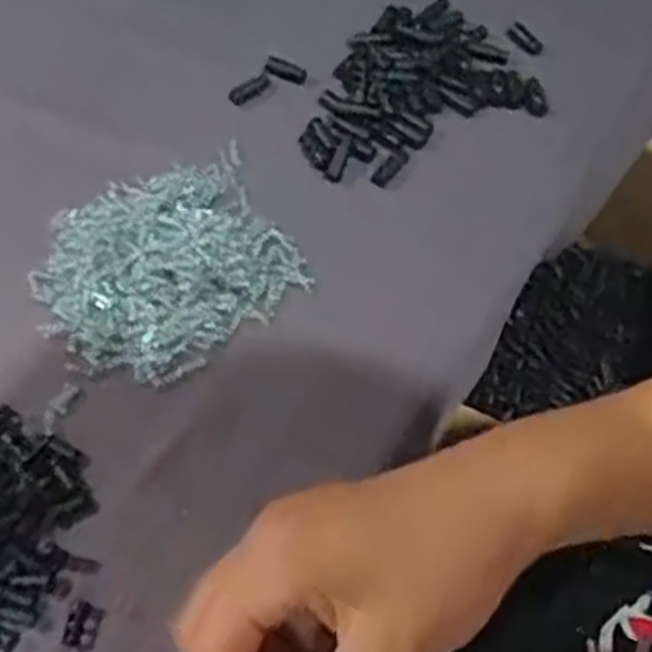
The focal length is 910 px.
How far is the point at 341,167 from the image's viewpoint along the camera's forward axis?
1.589 feet

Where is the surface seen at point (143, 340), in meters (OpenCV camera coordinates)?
(-0.084, 0.006, 0.423)

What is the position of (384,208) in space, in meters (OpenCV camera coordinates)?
(0.031, -0.064, 0.488)

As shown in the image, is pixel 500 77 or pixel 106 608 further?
pixel 500 77

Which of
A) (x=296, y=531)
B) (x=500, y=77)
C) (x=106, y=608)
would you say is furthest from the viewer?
(x=500, y=77)

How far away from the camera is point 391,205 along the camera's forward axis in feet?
1.601

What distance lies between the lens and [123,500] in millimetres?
389

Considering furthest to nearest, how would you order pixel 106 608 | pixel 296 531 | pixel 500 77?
pixel 500 77 > pixel 106 608 > pixel 296 531

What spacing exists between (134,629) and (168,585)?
21 millimetres

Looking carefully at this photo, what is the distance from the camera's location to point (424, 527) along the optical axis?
0.287 metres

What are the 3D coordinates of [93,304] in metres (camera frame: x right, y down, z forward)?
(-0.109, -0.010, 0.429)

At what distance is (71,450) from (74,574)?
0.054m

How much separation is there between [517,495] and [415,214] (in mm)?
231

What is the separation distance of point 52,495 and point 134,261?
115 mm

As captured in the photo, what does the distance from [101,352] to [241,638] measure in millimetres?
173

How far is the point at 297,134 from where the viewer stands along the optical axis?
50.1 cm

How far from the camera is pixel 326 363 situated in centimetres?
42.4

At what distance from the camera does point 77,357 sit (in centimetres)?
42.3

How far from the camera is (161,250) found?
437 mm

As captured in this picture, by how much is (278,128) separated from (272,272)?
0.101 meters

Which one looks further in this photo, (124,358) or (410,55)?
(410,55)

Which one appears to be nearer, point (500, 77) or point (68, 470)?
point (68, 470)

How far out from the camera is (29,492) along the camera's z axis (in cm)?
38.4
